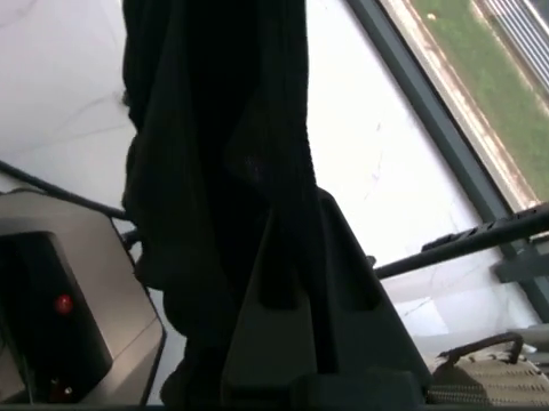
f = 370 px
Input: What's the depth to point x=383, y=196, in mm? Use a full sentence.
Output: Measured from the camera, point x=383, y=196 is 1264 millimeters away.
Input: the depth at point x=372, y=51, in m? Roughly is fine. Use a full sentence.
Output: From the viewpoint of this photo, point x=372, y=51 is 1.49 meters away.
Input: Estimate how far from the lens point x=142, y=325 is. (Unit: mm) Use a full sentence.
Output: The depth of point x=142, y=325 is 652 millimeters.
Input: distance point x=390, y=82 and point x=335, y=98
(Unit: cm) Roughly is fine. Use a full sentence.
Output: The estimated distance from point x=335, y=98 to point x=390, y=82 is 27 centimeters.
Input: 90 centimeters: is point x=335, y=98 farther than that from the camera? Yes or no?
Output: yes
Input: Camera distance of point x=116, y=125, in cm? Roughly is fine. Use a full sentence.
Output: The range from the camera to point x=116, y=125 is 108 centimeters.
